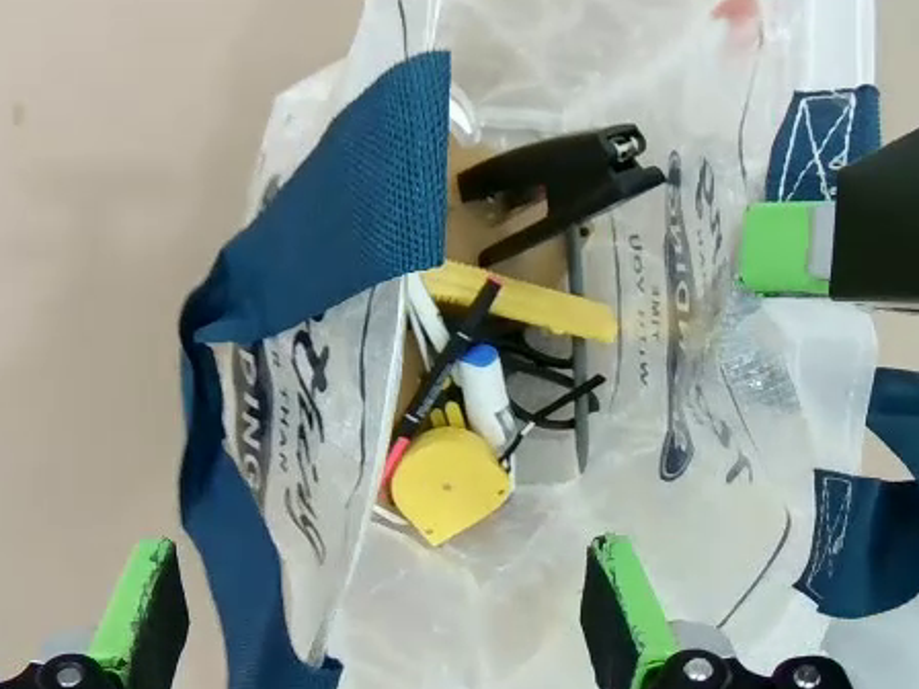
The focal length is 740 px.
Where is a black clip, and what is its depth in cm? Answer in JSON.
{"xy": [581, 171], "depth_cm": 31.7}
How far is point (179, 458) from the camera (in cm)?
39.7
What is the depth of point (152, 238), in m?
0.383
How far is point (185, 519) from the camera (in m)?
0.384
